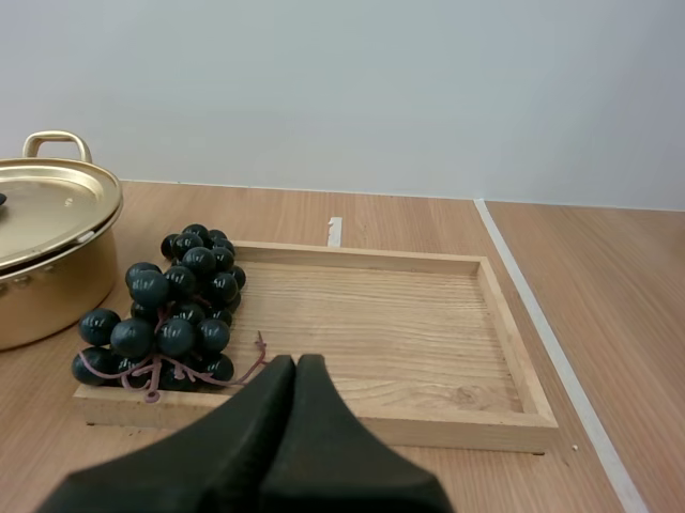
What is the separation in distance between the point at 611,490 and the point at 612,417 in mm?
51

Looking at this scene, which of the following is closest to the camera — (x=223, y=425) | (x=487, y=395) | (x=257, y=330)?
(x=223, y=425)

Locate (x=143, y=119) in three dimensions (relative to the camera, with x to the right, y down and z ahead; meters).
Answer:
(-0.215, -0.152, 0.440)

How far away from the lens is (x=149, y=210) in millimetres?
432

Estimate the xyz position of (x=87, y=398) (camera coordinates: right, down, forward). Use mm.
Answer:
(-139, 74, 222)

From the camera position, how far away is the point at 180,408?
0.222m

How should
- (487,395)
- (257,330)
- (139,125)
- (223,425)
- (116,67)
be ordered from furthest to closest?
(139,125), (116,67), (257,330), (487,395), (223,425)

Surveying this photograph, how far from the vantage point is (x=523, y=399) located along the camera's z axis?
0.809 ft

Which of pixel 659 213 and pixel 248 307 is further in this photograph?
pixel 659 213

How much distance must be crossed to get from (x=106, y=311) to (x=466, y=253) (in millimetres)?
299

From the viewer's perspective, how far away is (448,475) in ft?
0.721

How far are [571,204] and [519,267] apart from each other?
169 mm

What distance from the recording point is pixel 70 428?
231 millimetres

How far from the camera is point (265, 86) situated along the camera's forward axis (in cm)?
41.7

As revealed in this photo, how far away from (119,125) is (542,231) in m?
0.466

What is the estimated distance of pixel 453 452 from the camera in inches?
9.08

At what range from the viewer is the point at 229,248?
0.310m

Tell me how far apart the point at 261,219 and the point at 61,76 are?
0.248 m

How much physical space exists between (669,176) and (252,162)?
0.472 metres

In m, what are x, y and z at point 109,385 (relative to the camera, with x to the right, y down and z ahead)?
(-0.130, 0.069, 0.227)

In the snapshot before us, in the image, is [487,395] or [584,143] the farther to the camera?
[584,143]

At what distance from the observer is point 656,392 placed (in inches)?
10.69

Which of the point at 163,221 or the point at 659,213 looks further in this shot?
the point at 659,213
